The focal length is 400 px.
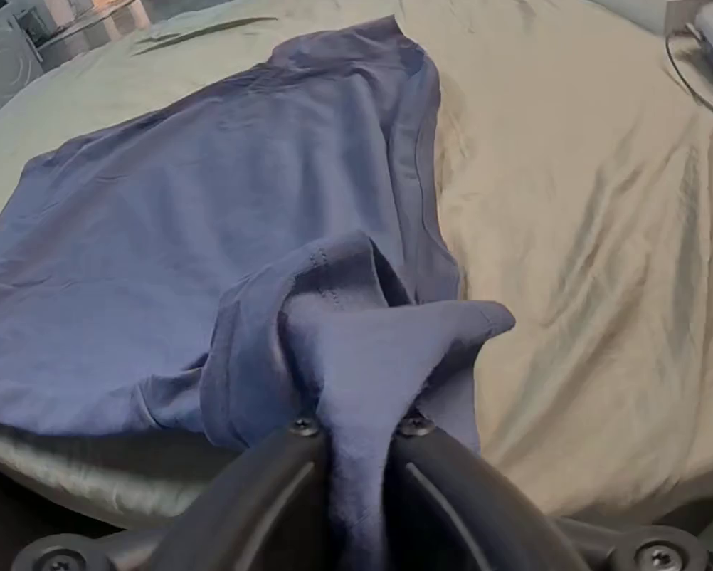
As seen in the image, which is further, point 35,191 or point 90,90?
point 90,90

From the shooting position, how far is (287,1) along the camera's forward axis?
2.405 ft

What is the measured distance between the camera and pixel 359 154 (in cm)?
34.4

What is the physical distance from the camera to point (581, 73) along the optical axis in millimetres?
378

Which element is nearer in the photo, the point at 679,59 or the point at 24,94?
the point at 679,59

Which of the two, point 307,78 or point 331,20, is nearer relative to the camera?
point 307,78

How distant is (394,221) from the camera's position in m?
0.290

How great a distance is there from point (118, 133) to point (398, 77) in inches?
15.29

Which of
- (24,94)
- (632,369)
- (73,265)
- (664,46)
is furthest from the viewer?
(24,94)

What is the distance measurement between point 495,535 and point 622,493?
174 mm

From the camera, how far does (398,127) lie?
1.152ft

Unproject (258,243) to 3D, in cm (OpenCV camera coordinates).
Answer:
(-7.7, -3.2, 31.1)

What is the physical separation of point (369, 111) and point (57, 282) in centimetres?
35.7

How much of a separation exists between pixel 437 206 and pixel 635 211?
0.521 feet

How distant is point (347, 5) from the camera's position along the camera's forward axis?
0.633m

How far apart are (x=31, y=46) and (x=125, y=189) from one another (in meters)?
2.910

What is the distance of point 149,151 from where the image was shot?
1.418 feet

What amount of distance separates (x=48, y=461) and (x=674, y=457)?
0.399 metres

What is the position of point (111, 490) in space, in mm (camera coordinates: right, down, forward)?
(-157, 139, 214)

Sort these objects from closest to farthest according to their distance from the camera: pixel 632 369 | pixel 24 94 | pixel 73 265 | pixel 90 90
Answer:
pixel 632 369 < pixel 73 265 < pixel 90 90 < pixel 24 94

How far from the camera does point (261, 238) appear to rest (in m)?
0.313

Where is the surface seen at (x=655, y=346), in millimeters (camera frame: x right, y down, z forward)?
(183, 43, 206)

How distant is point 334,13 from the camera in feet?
2.023
